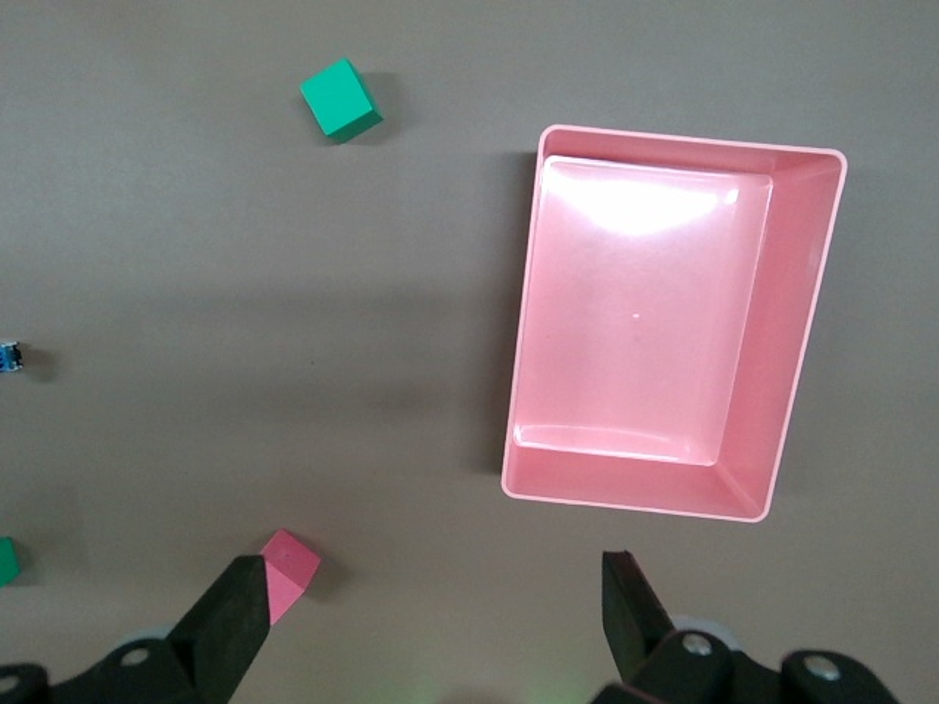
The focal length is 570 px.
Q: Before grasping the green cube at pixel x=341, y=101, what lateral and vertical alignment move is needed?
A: 4.0 in to the left and 9.5 in up in the gripper's own frame.
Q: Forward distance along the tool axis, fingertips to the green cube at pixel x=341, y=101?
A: 14.3 in more.
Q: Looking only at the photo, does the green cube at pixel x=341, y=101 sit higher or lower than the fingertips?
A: In the photo, the green cube at pixel x=341, y=101 appears higher than the fingertips.
